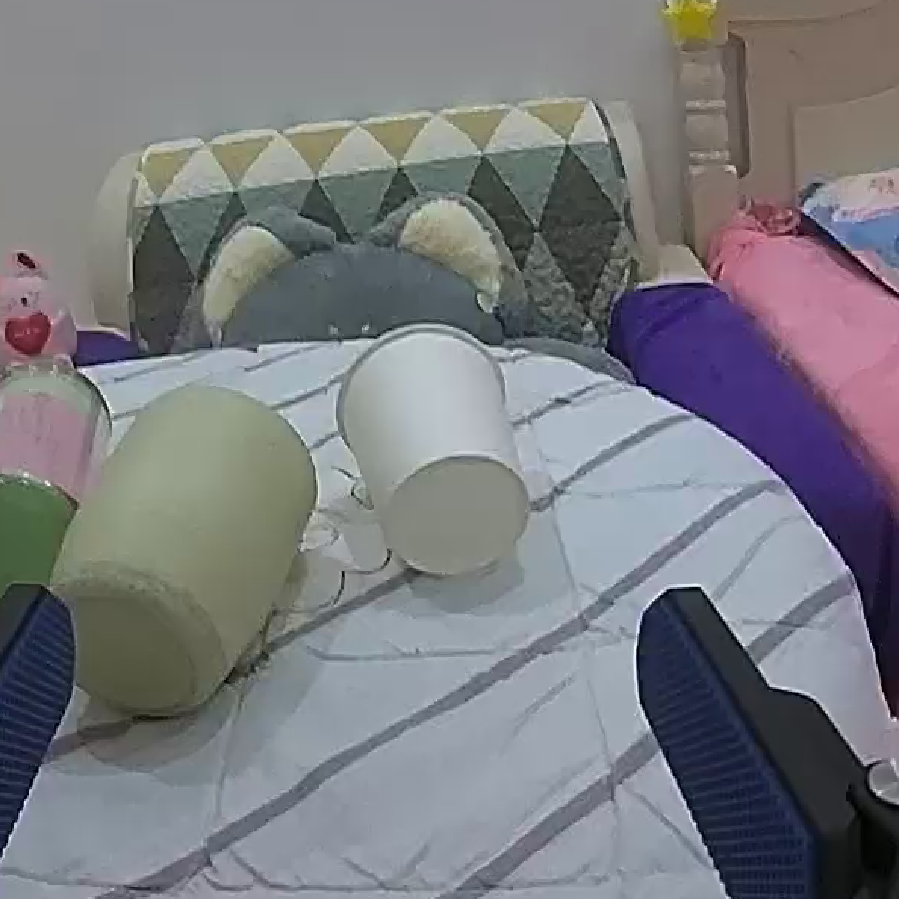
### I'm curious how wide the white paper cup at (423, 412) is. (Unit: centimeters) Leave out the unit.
5.8

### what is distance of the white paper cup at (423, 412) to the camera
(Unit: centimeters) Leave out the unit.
34.3

